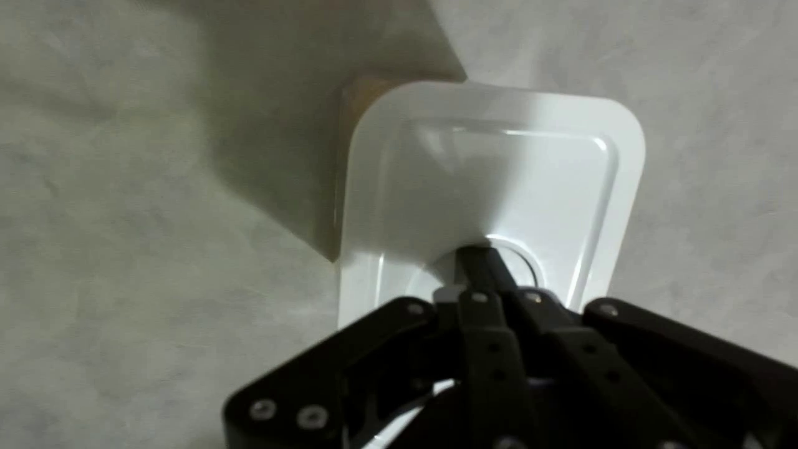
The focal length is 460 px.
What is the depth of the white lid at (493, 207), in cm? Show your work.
Real size: about 10.7 cm
Endpoints: (344, 203), (630, 211)
Size in the image = sqrt((630 - 344)^2 + (211 - 203)^2) = 286 px
Depth = focal length * real size / size in the image = 460 * 10.7 / 286 = 17.2 cm
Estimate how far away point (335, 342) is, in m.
0.10
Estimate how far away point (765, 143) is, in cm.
36.1
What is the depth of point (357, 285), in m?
0.17
